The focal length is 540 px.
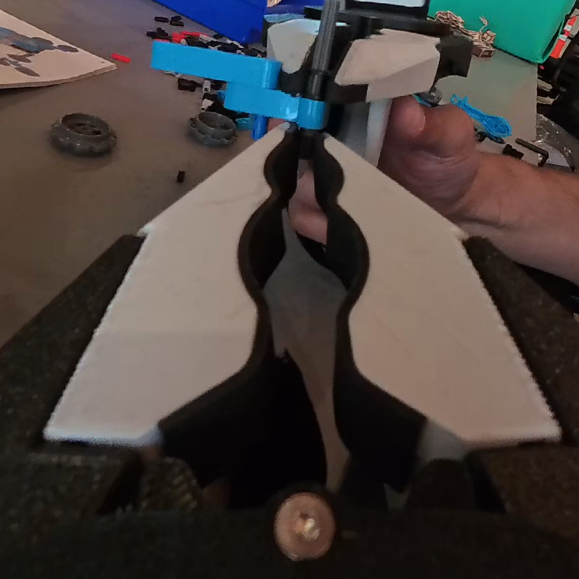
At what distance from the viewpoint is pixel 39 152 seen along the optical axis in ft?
1.058

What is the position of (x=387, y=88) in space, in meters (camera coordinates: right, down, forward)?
(0.030, -0.063, 0.155)

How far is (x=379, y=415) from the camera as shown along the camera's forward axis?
7.4cm

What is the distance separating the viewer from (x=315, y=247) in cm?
33.5

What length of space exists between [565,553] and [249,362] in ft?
0.132

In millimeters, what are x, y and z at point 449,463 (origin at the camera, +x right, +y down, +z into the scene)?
(18, 18, 65)

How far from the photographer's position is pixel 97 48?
0.468 meters

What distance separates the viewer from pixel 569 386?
72 mm

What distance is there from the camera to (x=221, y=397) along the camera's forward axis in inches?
2.85

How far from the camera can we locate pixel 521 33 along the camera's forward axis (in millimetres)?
1306

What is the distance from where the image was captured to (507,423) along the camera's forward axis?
6.9cm

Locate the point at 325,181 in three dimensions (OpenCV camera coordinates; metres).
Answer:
(0.008, -0.025, 0.117)

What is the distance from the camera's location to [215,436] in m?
0.074
